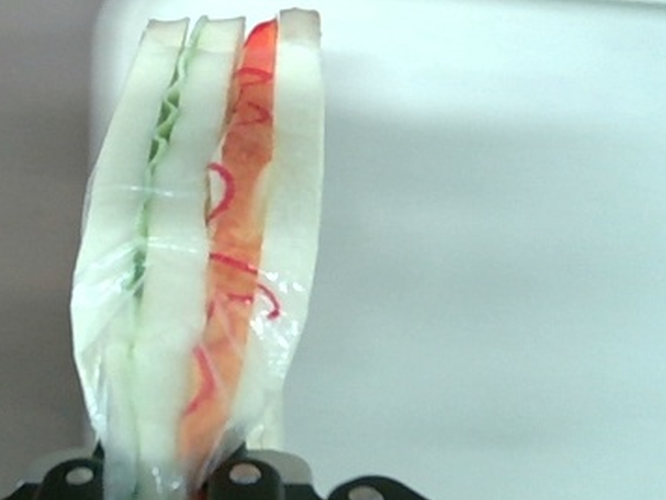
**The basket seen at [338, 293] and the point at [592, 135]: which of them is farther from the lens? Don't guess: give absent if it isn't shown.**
absent

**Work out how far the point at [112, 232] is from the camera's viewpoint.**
~5.2 in

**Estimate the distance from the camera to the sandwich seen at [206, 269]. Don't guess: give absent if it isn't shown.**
~5.1 in

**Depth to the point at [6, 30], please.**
~9.7 in

